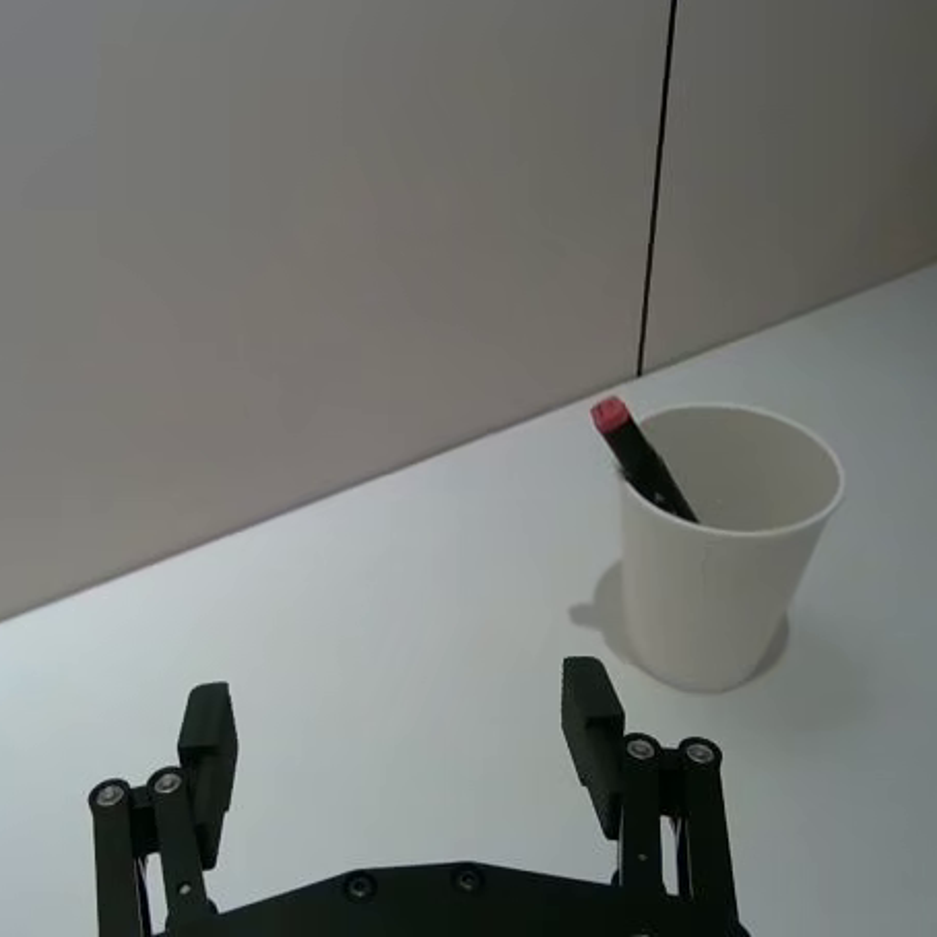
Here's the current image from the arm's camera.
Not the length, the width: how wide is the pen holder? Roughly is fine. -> 72 millimeters or so.
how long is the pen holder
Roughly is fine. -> Best guess, 131 millimeters.
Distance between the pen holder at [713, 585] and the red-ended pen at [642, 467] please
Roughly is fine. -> approx 55 millimeters
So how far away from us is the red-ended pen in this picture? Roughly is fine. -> About 321 millimeters.
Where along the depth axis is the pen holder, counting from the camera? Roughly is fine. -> 322 millimeters.
